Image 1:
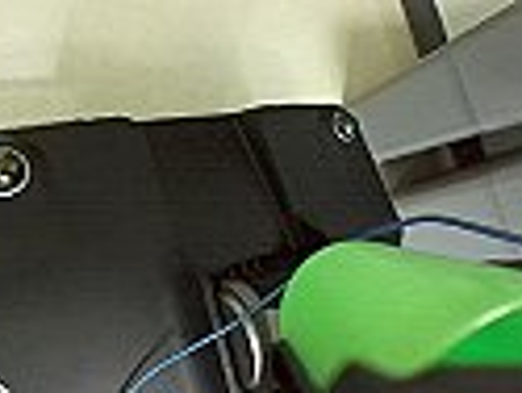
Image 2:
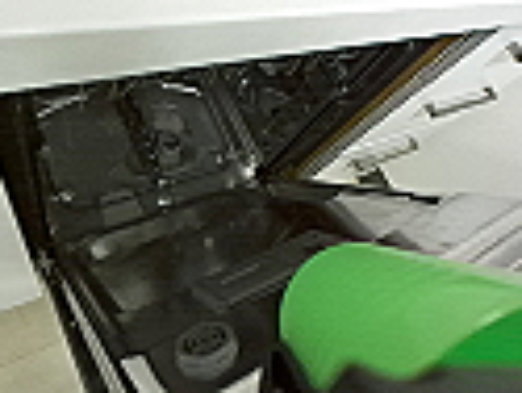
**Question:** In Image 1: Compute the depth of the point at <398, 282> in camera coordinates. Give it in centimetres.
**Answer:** I'd estimate 13.4 cm.

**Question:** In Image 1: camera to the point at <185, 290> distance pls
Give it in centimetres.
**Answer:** It's roughly 42.6 cm from the lens.

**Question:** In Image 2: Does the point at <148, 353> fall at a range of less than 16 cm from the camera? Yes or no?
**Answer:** no

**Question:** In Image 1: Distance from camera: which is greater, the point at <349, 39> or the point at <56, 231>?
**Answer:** The point at <349, 39> is deeper.

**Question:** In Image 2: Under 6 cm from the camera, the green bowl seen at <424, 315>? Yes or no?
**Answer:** no

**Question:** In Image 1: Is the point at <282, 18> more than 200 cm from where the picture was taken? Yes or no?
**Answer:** no

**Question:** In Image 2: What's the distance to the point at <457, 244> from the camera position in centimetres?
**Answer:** 43.6 cm.

